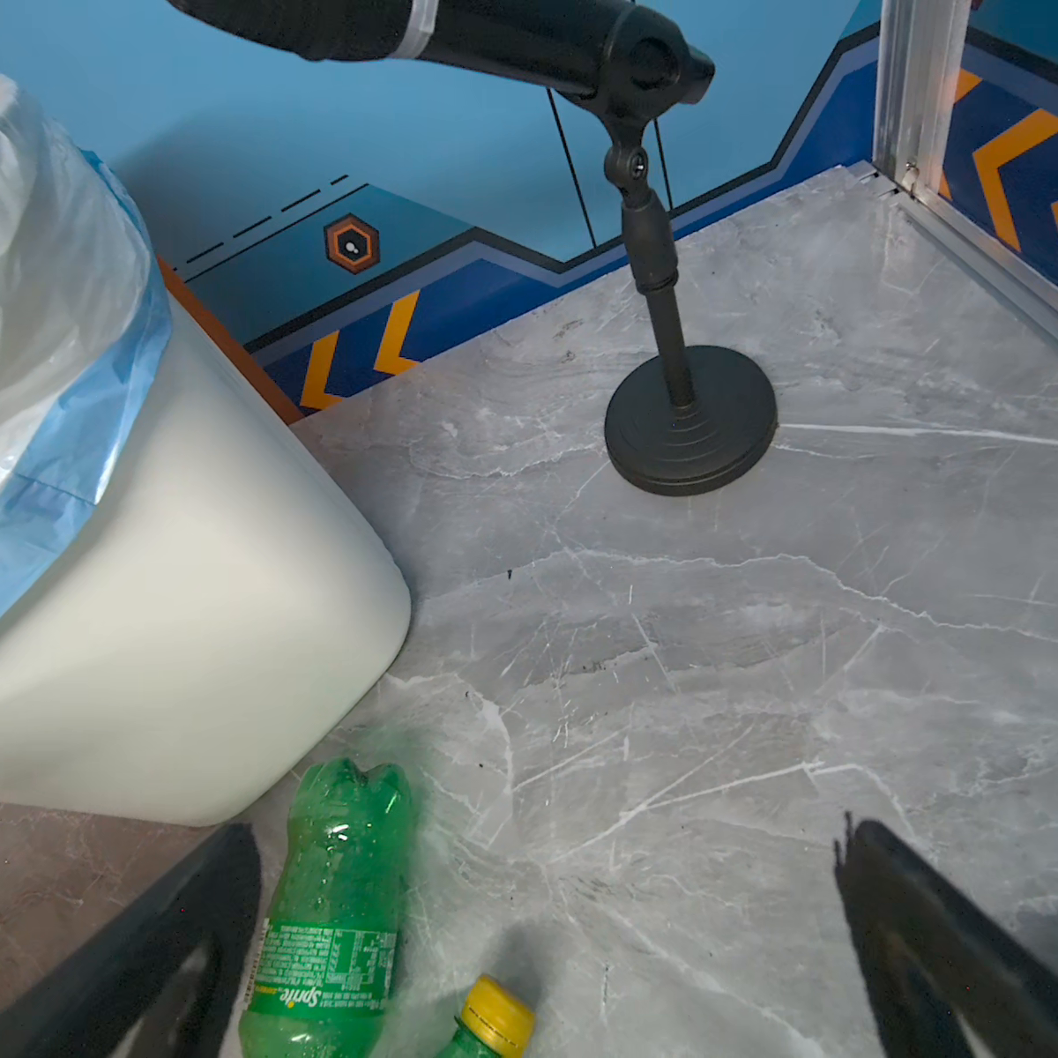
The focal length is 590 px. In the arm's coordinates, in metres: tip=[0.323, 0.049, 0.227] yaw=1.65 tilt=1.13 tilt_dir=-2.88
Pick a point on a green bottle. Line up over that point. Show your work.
Green bottle: pixel (335, 909)
Going straight down, the gripper lands at: (717, 927)
Error right in the picture ≈ -0.160 m
Error up in the picture ≈ 0.009 m
Picture right, in the arm's axes = (cos(yaw), sin(yaw)) = (cos(1.65), sin(1.65)) = (-0.079, 0.997)
Picture up, in the arm's axes = (-sin(yaw), cos(yaw)) = (-0.997, -0.079)
Move = error right × picture right + error up × picture up = -0.160 × (-0.079, 0.997) + 0.009 × (-0.997, -0.079) = (0.004, -0.160) m
New position = tip + move = (0.323, 0.049) + (0.004, -0.160) = (0.327, -0.111) m
Distance to move = √(0.004² + (-0.160)²) = 0.160 m
Lined up before the move (within 0.02 m)? 0.160 ≥ 0.02, so no
